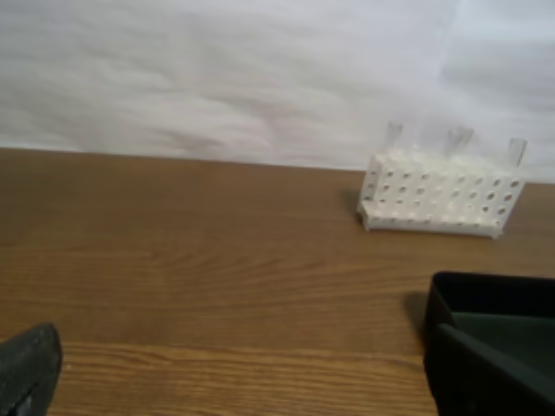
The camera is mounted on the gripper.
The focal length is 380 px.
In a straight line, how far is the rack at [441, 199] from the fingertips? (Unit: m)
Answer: roughly 0.441 m
